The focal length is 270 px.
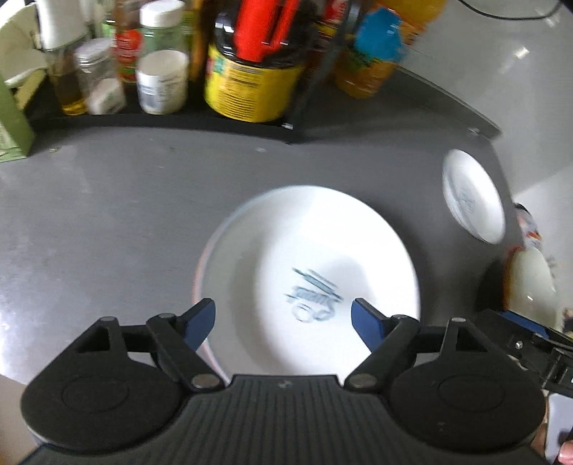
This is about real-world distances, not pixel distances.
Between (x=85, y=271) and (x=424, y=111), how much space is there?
592 mm

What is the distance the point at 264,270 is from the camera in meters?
0.237

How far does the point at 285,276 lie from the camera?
241 mm

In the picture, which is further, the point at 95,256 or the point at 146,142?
the point at 146,142

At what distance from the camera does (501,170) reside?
1.653ft

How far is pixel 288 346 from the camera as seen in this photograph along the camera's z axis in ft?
0.720

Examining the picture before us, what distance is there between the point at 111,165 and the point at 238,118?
145 millimetres

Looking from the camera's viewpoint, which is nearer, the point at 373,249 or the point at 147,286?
the point at 147,286

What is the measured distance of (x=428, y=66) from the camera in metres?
0.387

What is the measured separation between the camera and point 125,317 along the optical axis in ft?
0.637

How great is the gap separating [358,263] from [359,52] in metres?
0.291

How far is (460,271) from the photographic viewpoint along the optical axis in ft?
1.067

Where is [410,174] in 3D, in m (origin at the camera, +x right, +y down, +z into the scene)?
(0.178, -0.085, 0.356)

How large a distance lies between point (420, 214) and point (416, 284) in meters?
0.134

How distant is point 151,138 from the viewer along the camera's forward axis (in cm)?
25.9

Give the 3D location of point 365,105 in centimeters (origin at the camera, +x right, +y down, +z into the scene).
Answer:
(12.6, -20.3, 38.5)

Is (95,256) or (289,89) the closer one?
(95,256)
